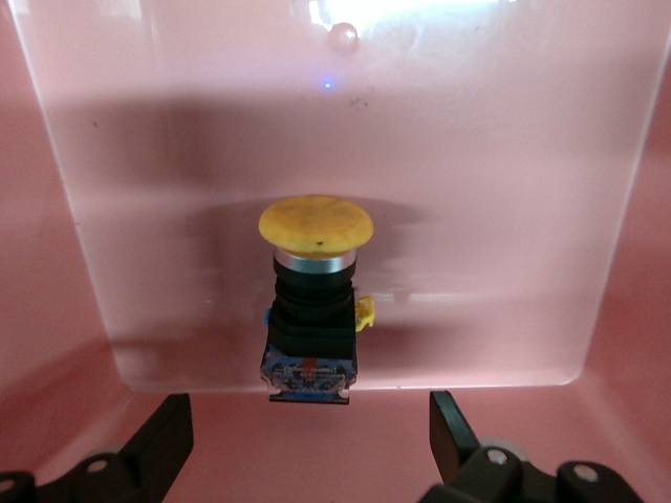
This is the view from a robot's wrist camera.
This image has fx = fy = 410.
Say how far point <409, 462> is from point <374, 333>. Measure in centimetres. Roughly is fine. about 5 cm
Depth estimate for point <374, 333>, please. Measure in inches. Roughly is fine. about 7 in
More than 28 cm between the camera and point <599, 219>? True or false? false
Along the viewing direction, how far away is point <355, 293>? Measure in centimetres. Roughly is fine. about 17 cm
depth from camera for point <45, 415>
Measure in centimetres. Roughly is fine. about 15 cm
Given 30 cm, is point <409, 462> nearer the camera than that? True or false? true
